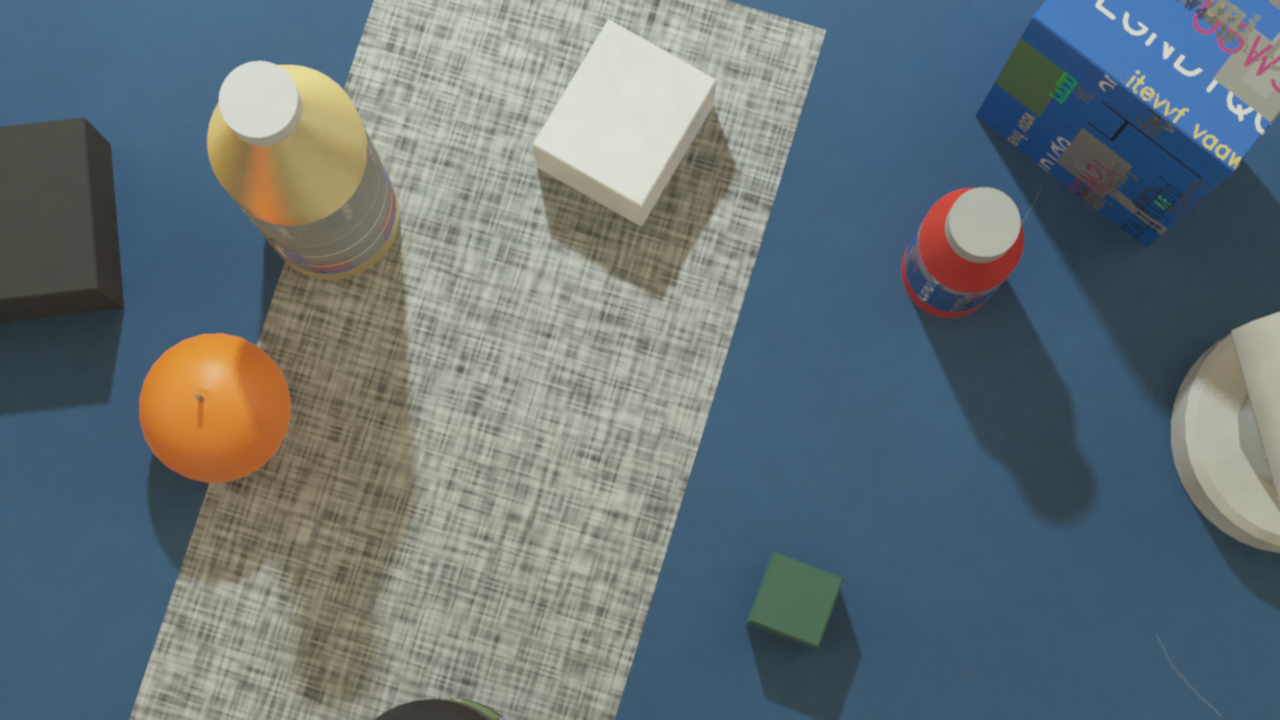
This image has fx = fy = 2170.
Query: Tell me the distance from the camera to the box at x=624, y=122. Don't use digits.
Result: Ninety-nine centimetres.
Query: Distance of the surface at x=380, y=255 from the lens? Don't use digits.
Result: One hundred two centimetres.
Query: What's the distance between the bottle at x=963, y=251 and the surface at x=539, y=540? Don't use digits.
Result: Twenty-four centimetres.
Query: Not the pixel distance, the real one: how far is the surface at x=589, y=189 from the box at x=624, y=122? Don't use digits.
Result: Four centimetres.
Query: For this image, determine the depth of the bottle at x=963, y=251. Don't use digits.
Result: Ninety-two centimetres.
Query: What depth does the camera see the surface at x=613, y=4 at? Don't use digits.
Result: One hundred four centimetres.
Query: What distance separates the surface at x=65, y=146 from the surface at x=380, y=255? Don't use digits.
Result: Fifteen centimetres.
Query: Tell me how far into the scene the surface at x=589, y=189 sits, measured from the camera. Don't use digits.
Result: One hundred one centimetres.
